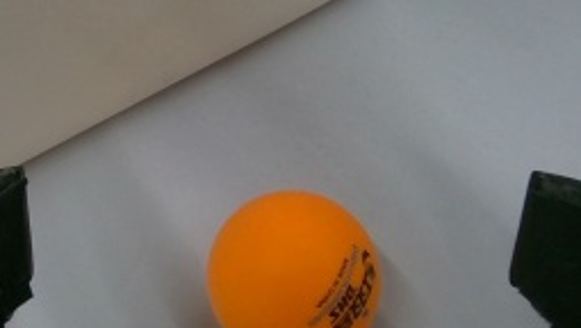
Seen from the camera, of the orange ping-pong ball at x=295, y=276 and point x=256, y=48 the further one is point x=256, y=48.
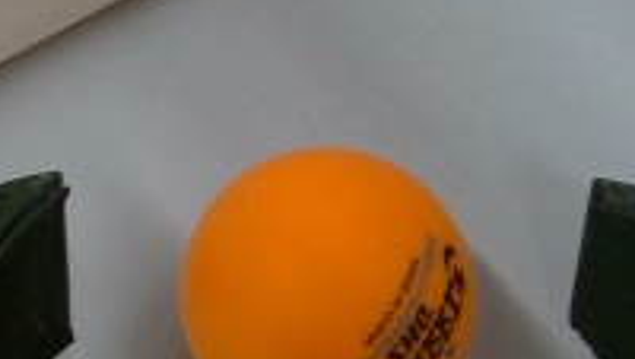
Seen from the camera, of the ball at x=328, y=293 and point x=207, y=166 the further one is point x=207, y=166.
